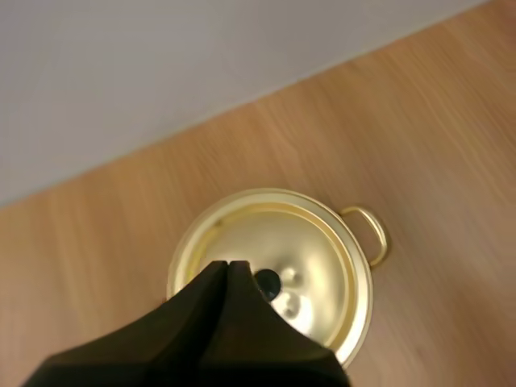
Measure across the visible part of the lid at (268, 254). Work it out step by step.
Actual size ≈ 16.6 cm
Edges: (191, 225), (372, 294)
Size in the image = √((372 − 191)² + (294 − 225)²) = 194 px
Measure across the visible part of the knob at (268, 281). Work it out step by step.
Actual size ≈ 2.3 cm
Edges: (263, 269), (276, 298)
Size in the image = √((276 − 263)² + (298 − 269)²) = 32 px
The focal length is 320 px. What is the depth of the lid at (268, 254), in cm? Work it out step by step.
Distance = focal length × actual size ÷ size in the image = 320 × 16.6 ÷ 194 = 27.4 cm
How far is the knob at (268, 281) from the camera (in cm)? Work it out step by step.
Distance = focal length × actual size ÷ size in the image = 320 × 2.3 ÷ 32 = 23.0 cm
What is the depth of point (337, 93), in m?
0.384
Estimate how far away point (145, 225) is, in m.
0.362
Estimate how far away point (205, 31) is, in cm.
26.8
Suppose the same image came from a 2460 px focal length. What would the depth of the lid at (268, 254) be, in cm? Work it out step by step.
Distance = focal length × actual size ÷ size in the image = 2460 × 16.6 ÷ 194 = 210.5 cm
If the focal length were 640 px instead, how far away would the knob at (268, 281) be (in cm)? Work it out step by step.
Distance = focal length × actual size ÷ size in the image = 640 × 2.3 ÷ 32 = 46.0 cm
